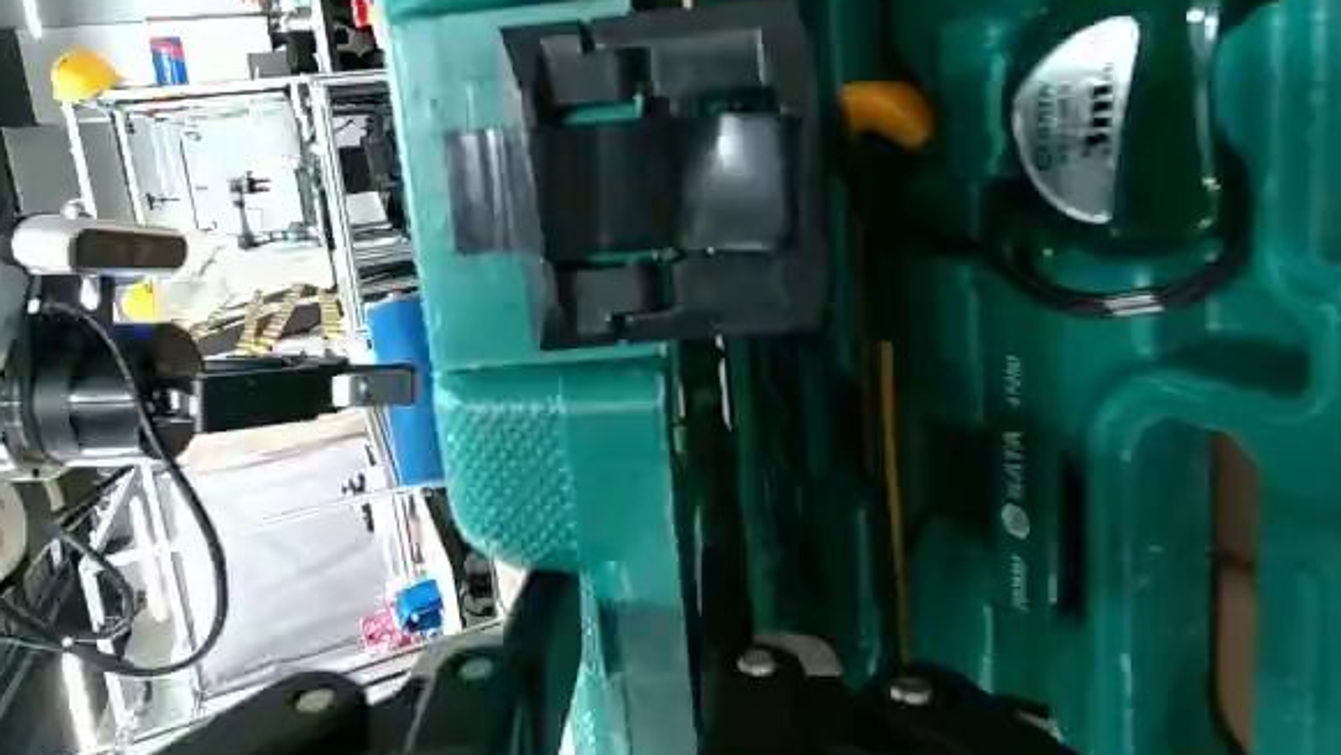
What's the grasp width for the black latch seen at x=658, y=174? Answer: 4.8 centimetres
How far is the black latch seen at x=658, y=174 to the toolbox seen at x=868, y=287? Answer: 19.3 centimetres
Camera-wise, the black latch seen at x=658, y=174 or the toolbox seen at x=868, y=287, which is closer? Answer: the black latch
